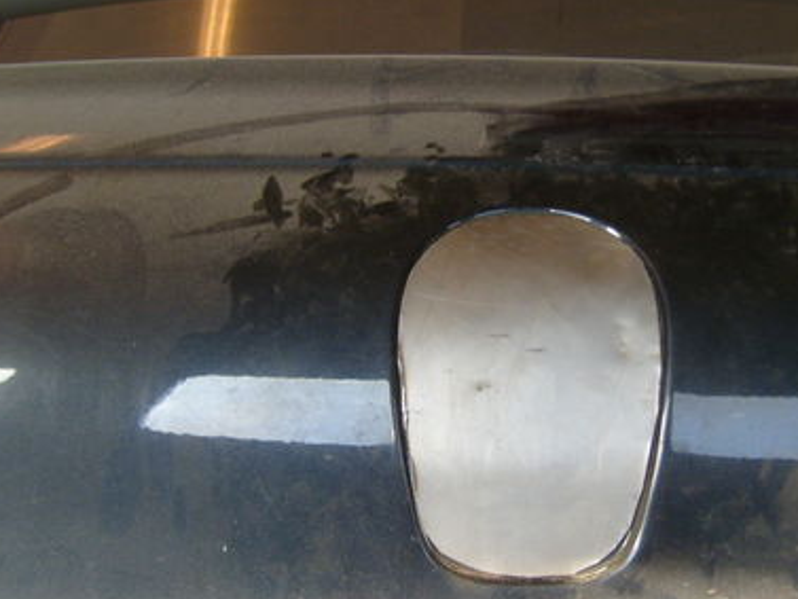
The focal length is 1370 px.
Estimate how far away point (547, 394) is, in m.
0.633
